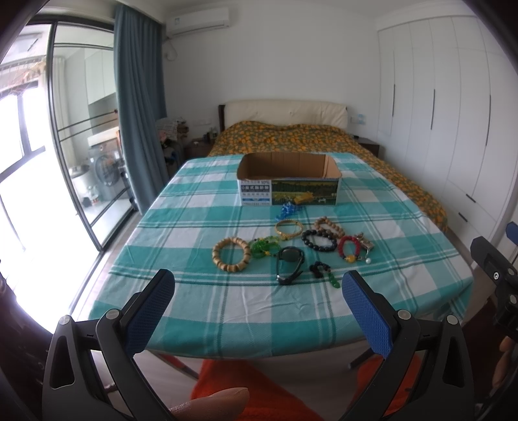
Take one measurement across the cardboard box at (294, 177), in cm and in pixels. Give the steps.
Physical size ≈ 27.6 cm
Edge pixels: (237, 179), (341, 177)
Size in pixels = √((341 − 237)² + (179 − 177)²) = 104 px
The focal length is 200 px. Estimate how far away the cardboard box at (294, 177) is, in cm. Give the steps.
Depth = focal length × physical size ÷ size in pixels = 200 × 27.6 ÷ 104 = 53.1 cm
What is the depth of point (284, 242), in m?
0.43
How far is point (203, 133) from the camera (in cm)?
259.4
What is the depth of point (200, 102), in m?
2.35
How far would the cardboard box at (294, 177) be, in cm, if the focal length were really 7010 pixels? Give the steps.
Depth = focal length × physical size ÷ size in pixels = 7010 × 27.6 ÷ 104 = 1860.3 cm
